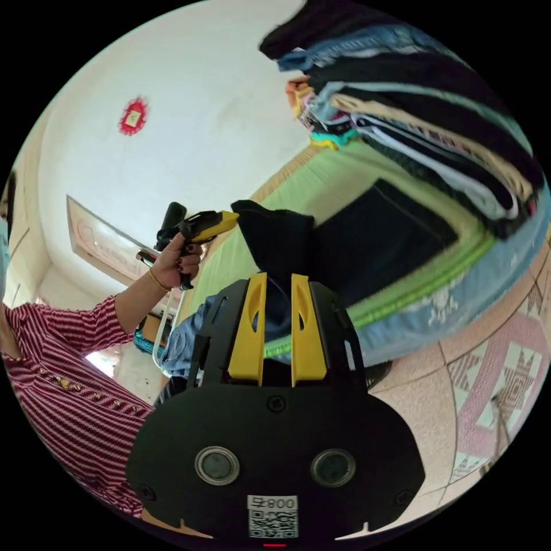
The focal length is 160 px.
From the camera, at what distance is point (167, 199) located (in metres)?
1.207

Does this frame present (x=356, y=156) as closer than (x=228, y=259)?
Yes

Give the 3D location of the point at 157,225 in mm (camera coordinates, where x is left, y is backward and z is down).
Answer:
(1314, -1408, -604)

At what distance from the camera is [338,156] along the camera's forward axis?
60.1 cm

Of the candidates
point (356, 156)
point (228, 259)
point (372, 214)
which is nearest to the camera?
point (372, 214)

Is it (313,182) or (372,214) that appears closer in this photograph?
(372,214)

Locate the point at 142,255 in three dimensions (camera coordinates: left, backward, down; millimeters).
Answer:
(1728, -1615, -321)

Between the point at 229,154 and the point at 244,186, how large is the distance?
0.309m

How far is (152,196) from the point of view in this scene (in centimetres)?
115.0

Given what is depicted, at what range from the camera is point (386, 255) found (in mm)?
276

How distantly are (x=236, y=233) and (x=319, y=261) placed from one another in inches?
34.18

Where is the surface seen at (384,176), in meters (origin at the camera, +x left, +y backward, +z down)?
(-0.318, -0.359, -0.311)

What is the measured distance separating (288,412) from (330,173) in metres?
0.780

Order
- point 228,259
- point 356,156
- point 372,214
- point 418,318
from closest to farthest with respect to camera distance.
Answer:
point 418,318 → point 372,214 → point 356,156 → point 228,259

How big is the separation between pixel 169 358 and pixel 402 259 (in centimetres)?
124.6

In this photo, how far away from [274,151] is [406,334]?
139.0 cm

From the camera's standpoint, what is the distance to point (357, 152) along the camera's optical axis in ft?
1.668

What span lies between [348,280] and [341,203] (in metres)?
0.290

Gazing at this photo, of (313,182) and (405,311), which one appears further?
(313,182)

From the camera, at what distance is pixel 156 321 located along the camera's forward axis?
2741mm

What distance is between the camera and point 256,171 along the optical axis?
114.5cm

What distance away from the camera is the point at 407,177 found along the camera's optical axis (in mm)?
295

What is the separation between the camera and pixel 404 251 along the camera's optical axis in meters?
0.248
